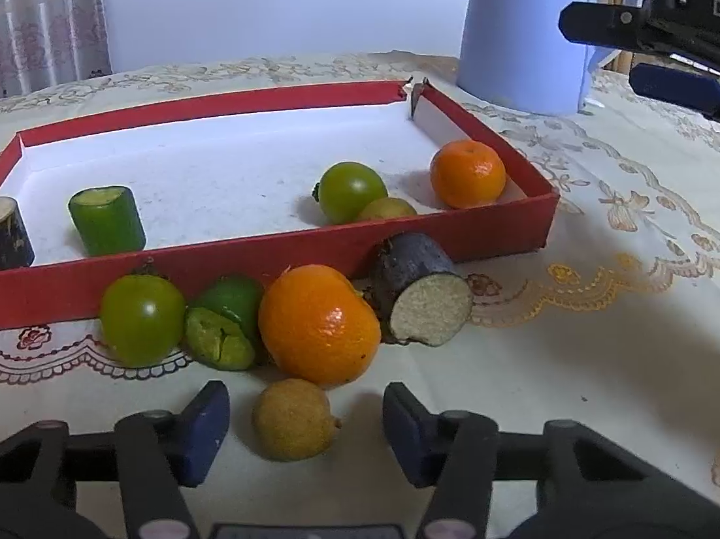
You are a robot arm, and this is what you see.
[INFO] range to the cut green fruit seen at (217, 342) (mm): 177
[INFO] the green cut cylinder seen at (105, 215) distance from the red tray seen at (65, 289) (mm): 45
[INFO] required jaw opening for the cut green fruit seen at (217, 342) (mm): 29
